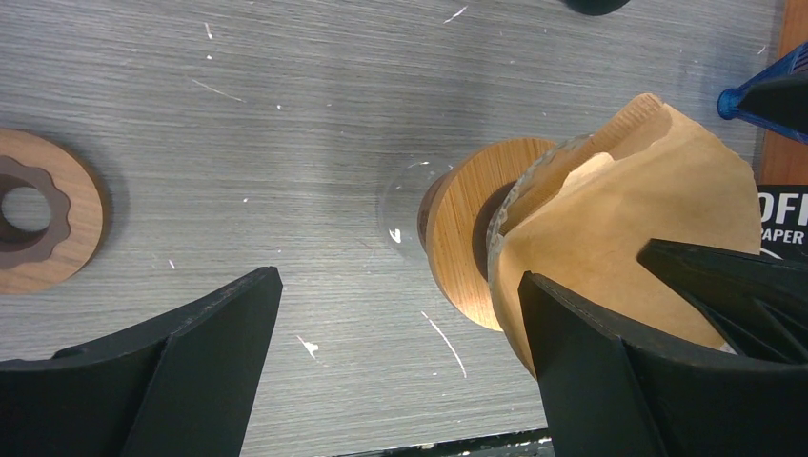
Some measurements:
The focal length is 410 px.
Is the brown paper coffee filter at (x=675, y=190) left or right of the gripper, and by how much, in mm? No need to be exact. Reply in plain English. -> Should be 92 mm to the right.
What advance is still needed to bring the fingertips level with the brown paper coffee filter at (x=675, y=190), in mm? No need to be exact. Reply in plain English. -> 14 mm more.
